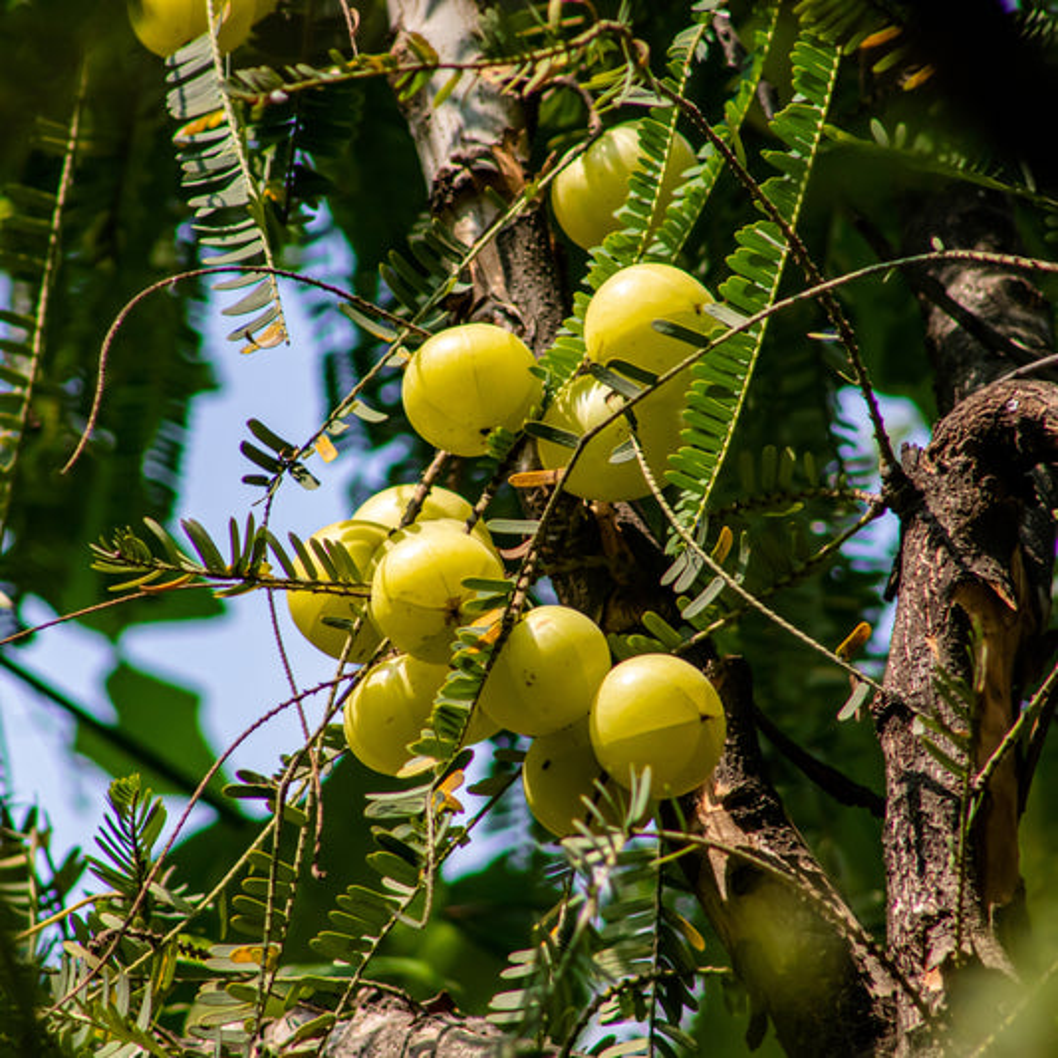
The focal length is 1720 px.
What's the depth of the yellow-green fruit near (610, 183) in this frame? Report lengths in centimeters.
43.5
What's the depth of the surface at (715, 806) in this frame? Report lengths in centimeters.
38.1
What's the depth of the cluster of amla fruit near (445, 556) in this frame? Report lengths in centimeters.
36.5
